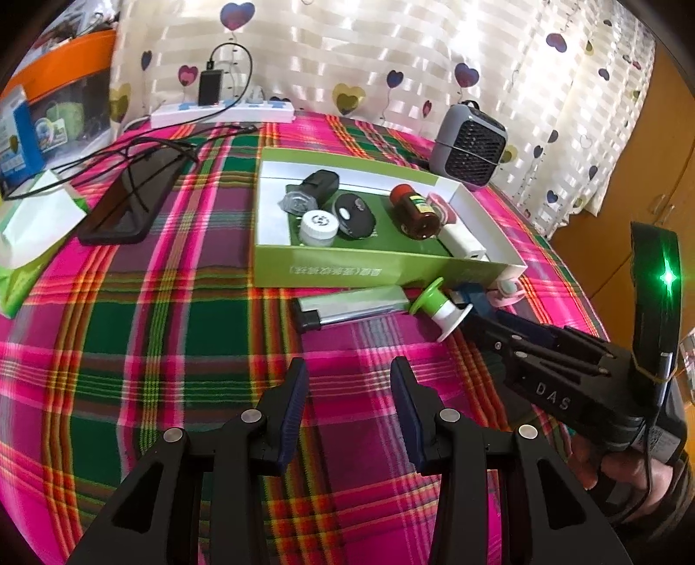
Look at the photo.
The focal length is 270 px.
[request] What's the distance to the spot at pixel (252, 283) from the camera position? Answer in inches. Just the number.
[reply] 6.4
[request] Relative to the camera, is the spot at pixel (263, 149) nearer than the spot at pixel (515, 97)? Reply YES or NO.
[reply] YES
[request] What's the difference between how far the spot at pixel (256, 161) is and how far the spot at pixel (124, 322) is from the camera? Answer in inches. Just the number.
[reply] 5.6
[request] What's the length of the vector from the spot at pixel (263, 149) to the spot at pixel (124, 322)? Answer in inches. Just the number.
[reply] 7.5
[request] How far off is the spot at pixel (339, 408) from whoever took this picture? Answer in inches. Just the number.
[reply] 5.1
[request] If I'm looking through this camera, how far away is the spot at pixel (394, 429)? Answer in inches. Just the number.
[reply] 5.1
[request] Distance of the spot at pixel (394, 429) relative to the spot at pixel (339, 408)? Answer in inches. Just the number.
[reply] 1.3
